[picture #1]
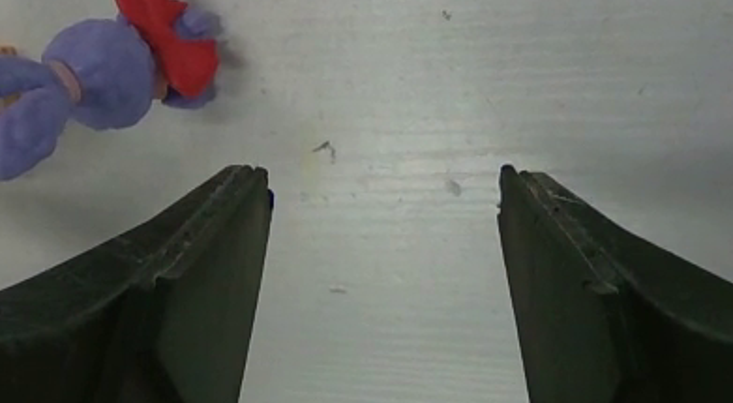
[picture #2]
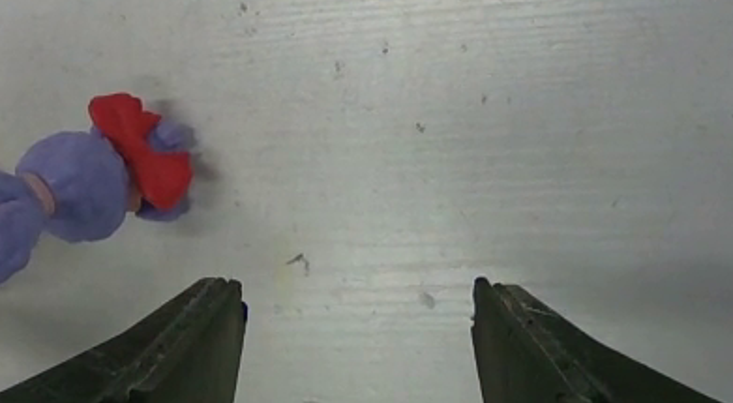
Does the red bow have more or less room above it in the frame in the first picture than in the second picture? less
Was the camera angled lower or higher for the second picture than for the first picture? higher
